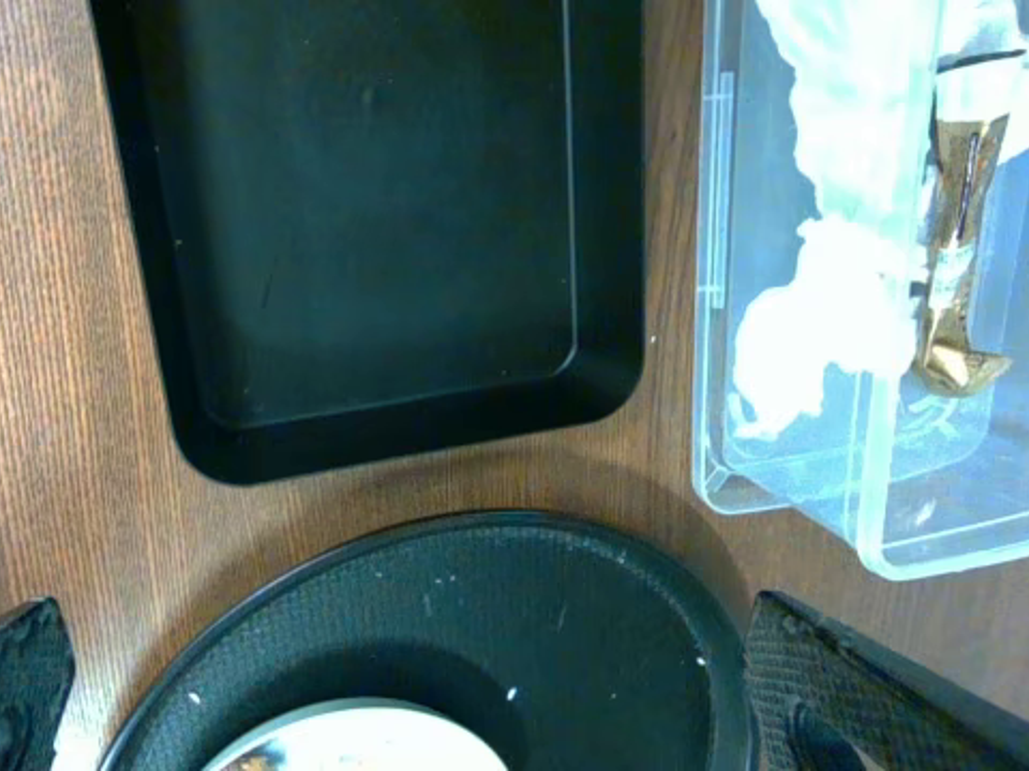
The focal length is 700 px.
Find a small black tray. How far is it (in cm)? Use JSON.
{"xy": [380, 148], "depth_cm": 27.9}
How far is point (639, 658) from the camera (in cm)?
37.9
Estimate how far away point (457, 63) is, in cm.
27.9
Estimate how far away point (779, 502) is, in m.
0.370
